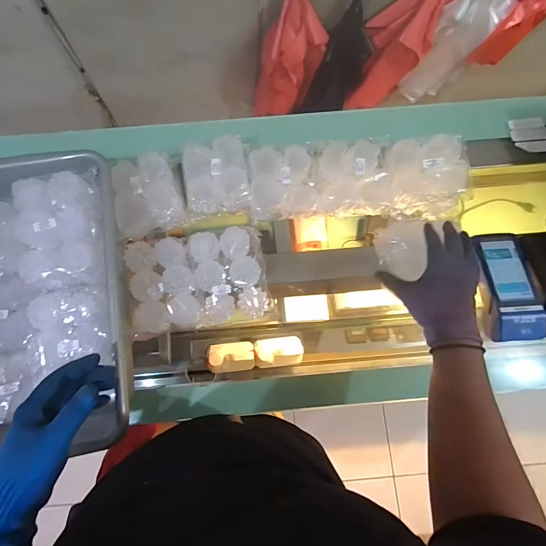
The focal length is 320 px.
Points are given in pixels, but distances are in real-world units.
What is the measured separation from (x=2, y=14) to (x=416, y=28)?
1152mm

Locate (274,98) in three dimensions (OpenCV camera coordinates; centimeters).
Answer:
(-0.4, -62.2, 114.6)

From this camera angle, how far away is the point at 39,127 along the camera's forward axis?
108.4 cm

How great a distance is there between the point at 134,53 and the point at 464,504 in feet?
4.189

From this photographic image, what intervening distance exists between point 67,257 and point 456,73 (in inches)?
53.22

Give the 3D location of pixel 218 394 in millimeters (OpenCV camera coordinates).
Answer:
(-110, 232, 616)

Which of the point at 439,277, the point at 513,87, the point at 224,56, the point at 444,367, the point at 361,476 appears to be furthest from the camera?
the point at 513,87

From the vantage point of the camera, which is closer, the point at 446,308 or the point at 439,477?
the point at 439,477

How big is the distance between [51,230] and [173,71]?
0.816m

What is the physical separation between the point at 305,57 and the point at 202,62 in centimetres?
32.9

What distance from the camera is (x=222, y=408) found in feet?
2.016

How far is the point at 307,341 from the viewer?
140.3cm

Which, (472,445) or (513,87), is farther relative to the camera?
(513,87)

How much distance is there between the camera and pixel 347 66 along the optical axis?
1.057m

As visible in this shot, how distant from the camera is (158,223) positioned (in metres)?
0.579

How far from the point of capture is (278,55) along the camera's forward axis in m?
0.963

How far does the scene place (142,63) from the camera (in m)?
0.985

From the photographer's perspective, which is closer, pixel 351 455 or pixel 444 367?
pixel 444 367

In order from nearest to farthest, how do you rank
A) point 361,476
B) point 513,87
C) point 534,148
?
1. point 534,148
2. point 361,476
3. point 513,87

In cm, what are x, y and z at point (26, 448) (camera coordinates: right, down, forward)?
(-25.0, 17.6, 30.6)

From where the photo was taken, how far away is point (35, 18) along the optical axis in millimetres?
791

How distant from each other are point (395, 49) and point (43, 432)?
1.267 m

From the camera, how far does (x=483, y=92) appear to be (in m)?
1.457
